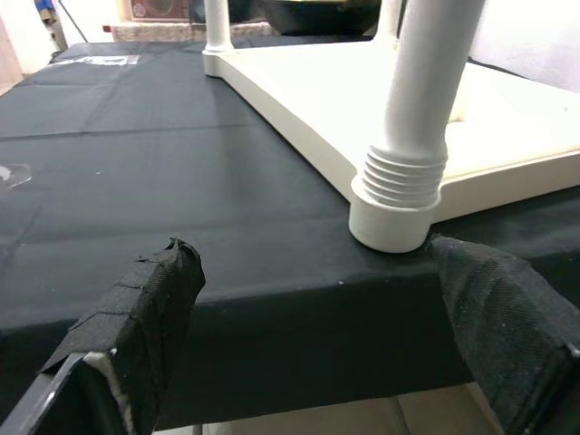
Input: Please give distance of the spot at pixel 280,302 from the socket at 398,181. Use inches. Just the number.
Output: 4.0
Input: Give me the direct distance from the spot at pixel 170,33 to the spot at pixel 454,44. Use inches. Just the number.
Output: 47.0
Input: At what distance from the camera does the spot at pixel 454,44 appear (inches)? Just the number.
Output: 7.1
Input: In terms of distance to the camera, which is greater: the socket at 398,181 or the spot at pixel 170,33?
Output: spot at pixel 170,33
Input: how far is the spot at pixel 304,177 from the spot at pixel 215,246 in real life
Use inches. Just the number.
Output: 4.7
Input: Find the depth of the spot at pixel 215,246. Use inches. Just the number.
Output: 10.0
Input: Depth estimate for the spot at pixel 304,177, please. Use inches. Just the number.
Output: 13.3
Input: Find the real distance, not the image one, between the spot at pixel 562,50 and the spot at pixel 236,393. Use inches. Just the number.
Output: 28.5
